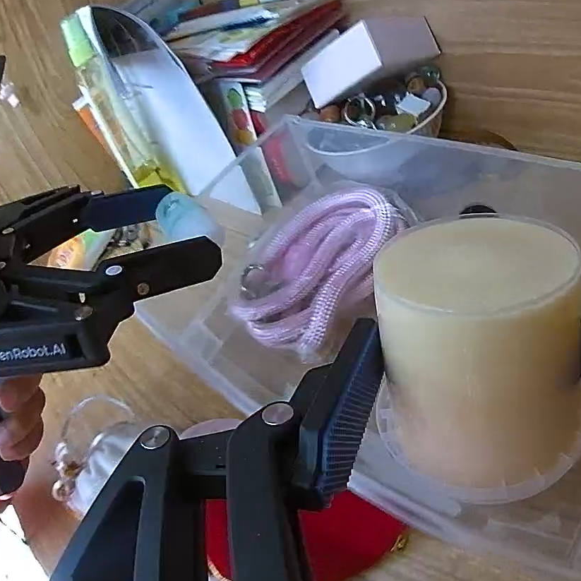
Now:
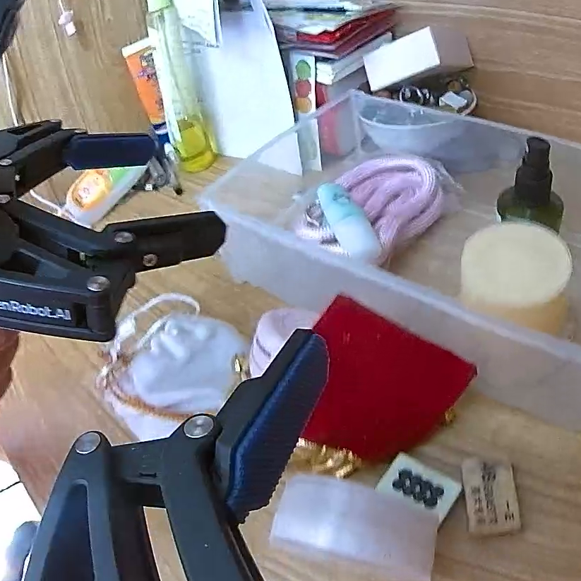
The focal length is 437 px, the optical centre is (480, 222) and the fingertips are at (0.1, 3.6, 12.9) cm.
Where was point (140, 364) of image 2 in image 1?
[81, 481]
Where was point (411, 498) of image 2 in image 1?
out of view
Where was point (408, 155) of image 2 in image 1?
[361, 187]
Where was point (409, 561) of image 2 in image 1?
out of view
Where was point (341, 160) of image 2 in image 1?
[297, 194]
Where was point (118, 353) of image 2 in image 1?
[68, 463]
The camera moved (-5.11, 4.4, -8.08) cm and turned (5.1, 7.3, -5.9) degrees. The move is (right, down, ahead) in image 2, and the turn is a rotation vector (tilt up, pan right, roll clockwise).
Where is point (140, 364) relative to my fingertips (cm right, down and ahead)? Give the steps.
Match in image 1: (81, 481)
Lens distortion: too large to triangulate
Estimated depth: about 15.5 cm
Right of the camera: about -16.5 cm
Down from the camera: about 6.9 cm
From the fingertips = (right, down, depth) - fingertips = (-16.5, 6.9, 15.5) - (0.1, 3.6, 12.9) = (-16.6, 3.3, 2.6) cm
Is that point where the fingertips would close? no
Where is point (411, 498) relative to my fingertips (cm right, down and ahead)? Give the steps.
Match in image 1: out of view, so can't triangulate
Estimated depth: about 16.4 cm
Right of the camera: about -3.1 cm
Down from the camera: about 12.3 cm
From the fingertips = (right, down, depth) - fingertips = (-3.1, 12.3, 16.4) - (0.1, 3.6, 12.9) = (-3.2, 8.7, 3.5) cm
Is that point where the fingertips would close? no
